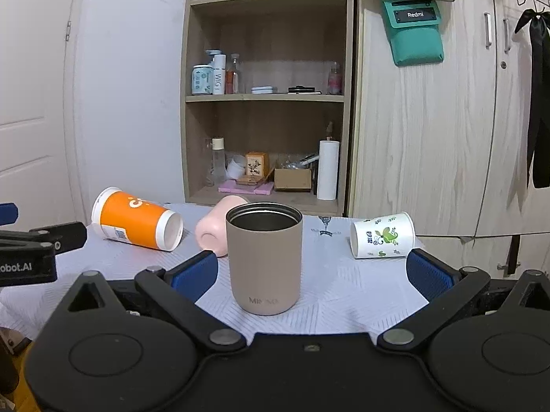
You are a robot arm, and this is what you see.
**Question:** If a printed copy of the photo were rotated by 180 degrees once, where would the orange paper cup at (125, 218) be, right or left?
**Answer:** right

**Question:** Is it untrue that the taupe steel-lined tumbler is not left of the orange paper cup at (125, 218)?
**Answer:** no

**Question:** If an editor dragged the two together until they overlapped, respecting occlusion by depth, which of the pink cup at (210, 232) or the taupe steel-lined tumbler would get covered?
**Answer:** the pink cup

